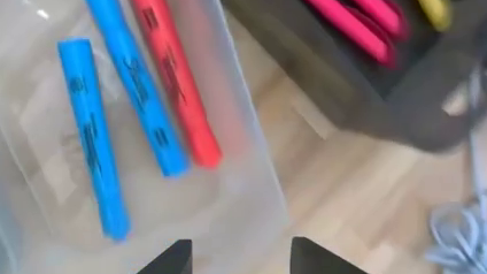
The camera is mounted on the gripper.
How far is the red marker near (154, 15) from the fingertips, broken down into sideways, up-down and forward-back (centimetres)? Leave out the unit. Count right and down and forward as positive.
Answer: (-4.1, -7.5, +13.9)
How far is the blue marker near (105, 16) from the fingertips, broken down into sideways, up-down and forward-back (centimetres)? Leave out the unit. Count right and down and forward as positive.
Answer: (-6.9, -7.4, +13.4)
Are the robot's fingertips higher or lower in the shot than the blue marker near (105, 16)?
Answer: lower
